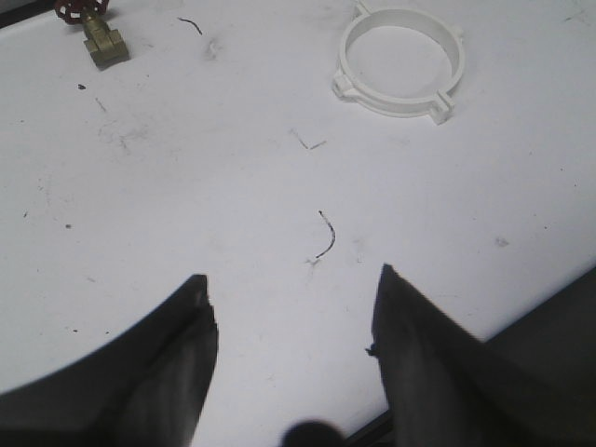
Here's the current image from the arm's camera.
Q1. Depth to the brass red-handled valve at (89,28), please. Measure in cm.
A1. 43

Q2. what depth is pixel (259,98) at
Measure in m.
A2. 0.43

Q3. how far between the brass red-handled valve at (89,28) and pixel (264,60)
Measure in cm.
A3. 17

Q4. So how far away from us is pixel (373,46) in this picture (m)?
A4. 0.46

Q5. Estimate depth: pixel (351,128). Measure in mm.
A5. 418

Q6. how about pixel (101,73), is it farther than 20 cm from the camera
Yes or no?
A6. yes

